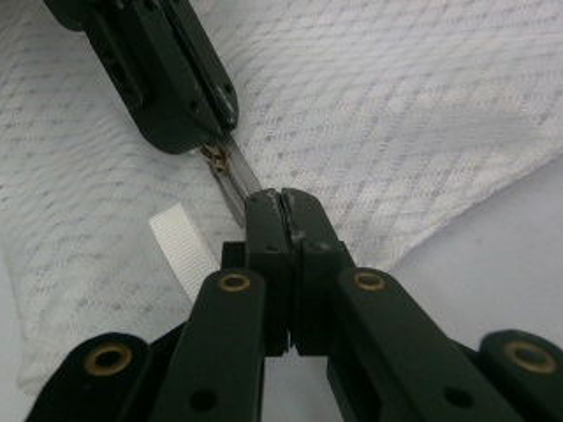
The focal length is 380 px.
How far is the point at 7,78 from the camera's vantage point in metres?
0.146

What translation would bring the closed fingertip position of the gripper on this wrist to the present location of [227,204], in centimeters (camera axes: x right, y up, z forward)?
(-1.8, 0.8, 0.7)

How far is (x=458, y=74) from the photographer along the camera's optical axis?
0.428 ft

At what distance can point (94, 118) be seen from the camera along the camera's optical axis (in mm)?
140

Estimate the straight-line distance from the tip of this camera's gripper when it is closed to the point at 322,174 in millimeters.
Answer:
22

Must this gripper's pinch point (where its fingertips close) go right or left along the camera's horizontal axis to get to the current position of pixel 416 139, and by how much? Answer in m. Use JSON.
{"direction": "right", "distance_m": 0.040}

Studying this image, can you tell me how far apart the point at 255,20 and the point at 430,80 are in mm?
71

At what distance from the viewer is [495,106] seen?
12.4cm

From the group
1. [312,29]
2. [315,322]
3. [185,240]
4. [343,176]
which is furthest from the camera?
[312,29]

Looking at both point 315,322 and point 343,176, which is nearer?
point 315,322

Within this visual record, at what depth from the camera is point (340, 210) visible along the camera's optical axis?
11.4cm

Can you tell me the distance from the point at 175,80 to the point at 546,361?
0.307ft

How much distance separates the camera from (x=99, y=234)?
0.116m

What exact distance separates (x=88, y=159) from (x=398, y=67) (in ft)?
0.371

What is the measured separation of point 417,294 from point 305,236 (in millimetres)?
45

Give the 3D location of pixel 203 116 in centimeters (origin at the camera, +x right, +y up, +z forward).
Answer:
(-2.2, 2.6, 10.4)

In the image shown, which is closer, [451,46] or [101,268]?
[101,268]

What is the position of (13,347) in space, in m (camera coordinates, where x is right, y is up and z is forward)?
(-0.082, -0.042, 0.111)

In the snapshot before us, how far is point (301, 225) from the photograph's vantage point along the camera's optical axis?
0.081 metres

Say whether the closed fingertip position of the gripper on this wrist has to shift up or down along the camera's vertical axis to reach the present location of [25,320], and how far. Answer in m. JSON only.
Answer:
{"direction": "down", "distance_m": 0.026}

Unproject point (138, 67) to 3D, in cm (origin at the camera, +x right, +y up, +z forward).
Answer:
(-3.8, 3.8, 9.8)

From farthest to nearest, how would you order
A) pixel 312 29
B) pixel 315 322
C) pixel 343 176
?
pixel 312 29, pixel 343 176, pixel 315 322

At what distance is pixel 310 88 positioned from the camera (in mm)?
134

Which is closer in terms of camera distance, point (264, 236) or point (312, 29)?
point (264, 236)

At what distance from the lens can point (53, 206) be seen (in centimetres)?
12.3

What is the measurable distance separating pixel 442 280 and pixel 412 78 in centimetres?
6.9

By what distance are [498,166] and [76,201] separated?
0.132 m
